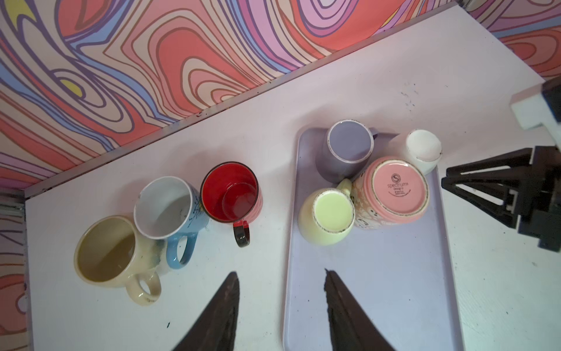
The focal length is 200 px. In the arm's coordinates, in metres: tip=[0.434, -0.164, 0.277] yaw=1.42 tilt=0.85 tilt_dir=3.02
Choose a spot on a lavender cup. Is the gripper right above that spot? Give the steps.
Lavender cup: at (345, 151)
Going straight down, the gripper lands at: (284, 265)
Gap right in the image ≈ 0.098 m
Gap up in the image ≈ 0.155 m
Image right, in the arm's axes = (cos(yaw), sin(yaw)) = (cos(1.42), sin(1.42)) = (0.150, 0.989)
Image up, in the arm's axes = (-sin(yaw), cos(yaw)) = (-0.989, 0.150)
Move = gap right × image right + gap up × image up = 0.098 × (0.150, 0.989) + 0.155 × (-0.989, 0.150) = (-0.139, 0.120) m
New position = tip + move = (0.434, -0.164) + (-0.139, 0.120) = (0.295, -0.044) m
Length of the move = √((-0.139)² + 0.120²) = 0.184 m
Lined up (within 0.02 m)? 0.184 ≥ 0.02, so no
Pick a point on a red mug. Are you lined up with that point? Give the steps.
Red mug: at (230, 192)
Going straight down, the gripper lands at: (284, 265)
Gap right in the image ≈ -0.100 m
Gap up in the image ≈ 0.120 m
Image right, in the arm's axes = (cos(yaw), sin(yaw)) = (cos(1.42), sin(1.42)) = (0.150, 0.989)
Image up, in the arm's axes = (-sin(yaw), cos(yaw)) = (-0.989, 0.150)
Move = gap right × image right + gap up × image up = -0.100 × (0.150, 0.989) + 0.120 × (-0.989, 0.150) = (-0.134, -0.081) m
New position = tip + move = (0.434, -0.164) + (-0.134, -0.081) = (0.300, -0.245) m
Length of the move = √((-0.134)² + (-0.081)²) = 0.157 m
Lined up (within 0.02 m)? 0.157 ≥ 0.02, so no
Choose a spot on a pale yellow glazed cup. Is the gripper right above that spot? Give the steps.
Pale yellow glazed cup: at (115, 255)
Going straight down, the gripper lands at: (284, 265)
Gap right in the image ≈ -0.279 m
Gap up in the image ≈ 0.016 m
Image right, in the arm's axes = (cos(yaw), sin(yaw)) = (cos(1.42), sin(1.42)) = (0.150, 0.989)
Image up, in the arm's axes = (-sin(yaw), cos(yaw)) = (-0.989, 0.150)
Move = gap right × image right + gap up × image up = -0.279 × (0.150, 0.989) + 0.016 × (-0.989, 0.150) = (-0.058, -0.274) m
New position = tip + move = (0.434, -0.164) + (-0.058, -0.274) = (0.376, -0.438) m
Length of the move = √((-0.058)² + (-0.274)²) = 0.280 m
Lined up (within 0.02 m)? 0.280 ≥ 0.02, so no
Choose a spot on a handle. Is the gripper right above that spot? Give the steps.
Handle: at (145, 299)
Going straight down, the gripper lands at: (284, 265)
Gap right in the image ≈ -0.192 m
Gap up in the image ≈ -0.036 m
Image right, in the arm's axes = (cos(yaw), sin(yaw)) = (cos(1.42), sin(1.42)) = (0.150, 0.989)
Image up, in the arm's axes = (-sin(yaw), cos(yaw)) = (-0.989, 0.150)
Move = gap right × image right + gap up × image up = -0.192 × (0.150, 0.989) + (-0.036) × (-0.989, 0.150) = (0.007, -0.195) m
New position = tip + move = (0.434, -0.164) + (0.007, -0.195) = (0.441, -0.359) m
Length of the move = √(0.007² + (-0.195)²) = 0.195 m
Lined up (within 0.02 m)? 0.195 ≥ 0.02, so no
